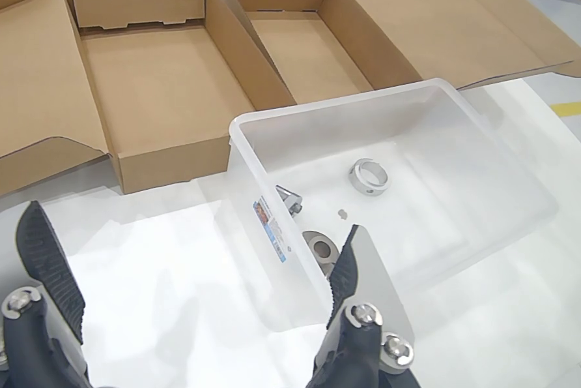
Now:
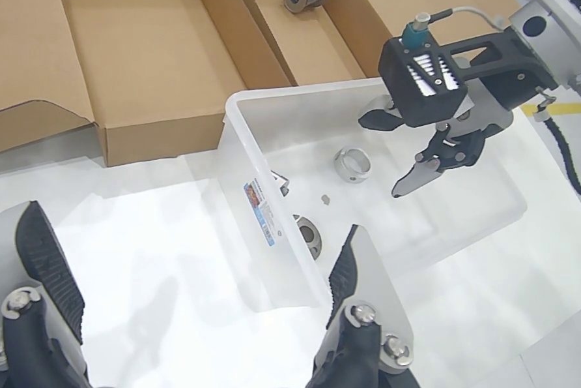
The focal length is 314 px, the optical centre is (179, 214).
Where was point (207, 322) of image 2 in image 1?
[225, 343]
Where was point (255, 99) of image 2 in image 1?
[258, 120]
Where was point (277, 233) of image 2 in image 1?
[287, 248]
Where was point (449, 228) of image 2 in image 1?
[481, 236]
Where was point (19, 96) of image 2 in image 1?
[41, 135]
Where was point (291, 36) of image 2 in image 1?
[297, 58]
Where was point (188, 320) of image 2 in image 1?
[206, 341]
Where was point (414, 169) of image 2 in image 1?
moved
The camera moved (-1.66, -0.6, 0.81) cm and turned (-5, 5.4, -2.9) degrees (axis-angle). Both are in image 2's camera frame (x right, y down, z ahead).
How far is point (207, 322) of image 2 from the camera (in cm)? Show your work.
In image 1: (225, 343)
Lens distortion: small
Corrected for the turn = (225, 343) rotated by (5, -5.4, 2.9) degrees = (189, 312)
Disparity in x = 189 - 207 = -18 px
Pixels from centre = 189 - 179 = 10 px
Depth = (focal length · move right - pixels from centre · move ahead) / disparity = (314 · (-1.66) - 10 · 0.81) / (-18) = (-521.24 - 8.1) / (-18) = -529.34 / (-18) = 29.4 cm
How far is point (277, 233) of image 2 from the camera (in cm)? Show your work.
In image 1: (287, 248)
Lens distortion: small
Corrected for the turn = (287, 248) rotated by (5, -5.4, 2.9) degrees = (253, 224)
Disparity in x = 253 - 277 = -24 px
Pixels from centre = 253 - 179 = 74 px
Depth = (focal length · move right - pixels from centre · move ahead) / disparity = (314 · (-1.66) - 74 · 0.81) / (-24) = (-521.24 - 59.94) / (-24) = -581.18 / (-24) = 24.2 cm
